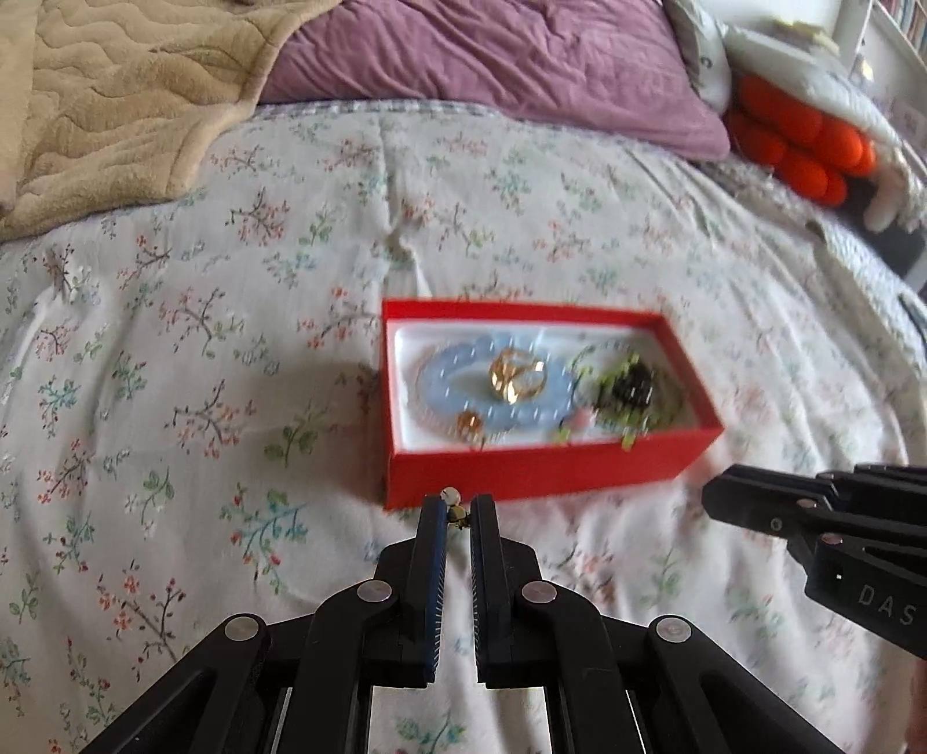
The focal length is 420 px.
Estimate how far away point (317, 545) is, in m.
0.180
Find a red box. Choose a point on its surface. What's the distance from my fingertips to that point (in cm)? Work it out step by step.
Where the fingertips would meet: at (463, 500), depth ≈ 13.1 cm
Red box: at (542, 470), depth ≈ 19.2 cm
Forward = object depth - fingertip depth = 19.2 - 13.1 = 6.1 cm
Right of the fingertips ≈ 3.7 cm
Down from the fingertips ≈ 0.2 cm
Distance = √(forward² + right² + down²) = √(6.1² + 3.7² + 0.2²) = 7.1 cm
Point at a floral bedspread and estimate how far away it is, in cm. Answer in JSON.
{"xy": [191, 435], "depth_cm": 20.0}
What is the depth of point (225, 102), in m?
0.384
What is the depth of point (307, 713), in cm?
4.6
